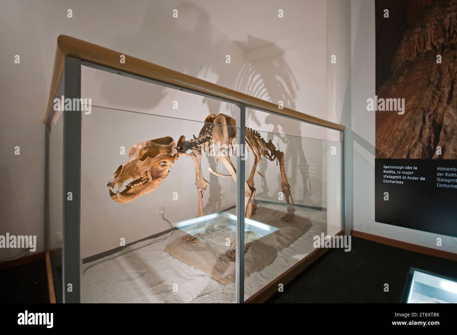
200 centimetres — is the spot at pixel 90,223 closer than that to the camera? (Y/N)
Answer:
Y.
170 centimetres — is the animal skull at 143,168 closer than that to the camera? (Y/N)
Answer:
Y.
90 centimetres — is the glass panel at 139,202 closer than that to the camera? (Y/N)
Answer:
N.
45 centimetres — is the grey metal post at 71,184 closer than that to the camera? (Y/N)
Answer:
N.
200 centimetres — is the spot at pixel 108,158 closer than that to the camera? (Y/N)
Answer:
Y.
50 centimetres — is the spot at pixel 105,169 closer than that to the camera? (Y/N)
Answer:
N.
